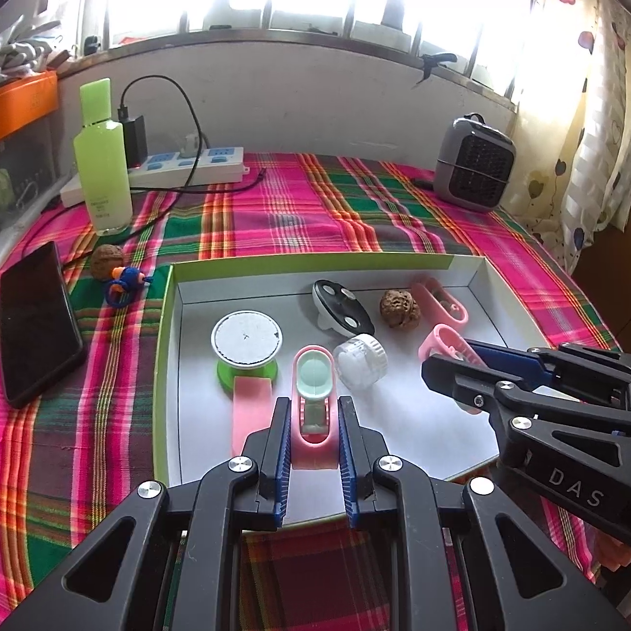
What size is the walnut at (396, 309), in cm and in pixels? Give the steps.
True span: about 2.6 cm
Opposite edges: (379, 309), (420, 309)
Span in pixels = 420 - 379 = 41 px
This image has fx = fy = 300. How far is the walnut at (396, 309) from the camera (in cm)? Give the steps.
Depth = focal length * true span / span in pixels = 300 * 2.6 / 41 = 19.0 cm
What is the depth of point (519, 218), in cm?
56.6
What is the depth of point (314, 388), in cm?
11.3
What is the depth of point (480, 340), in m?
0.20
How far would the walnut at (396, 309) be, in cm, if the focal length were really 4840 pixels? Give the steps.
Depth = focal length * true span / span in pixels = 4840 * 2.6 / 41 = 306.9 cm
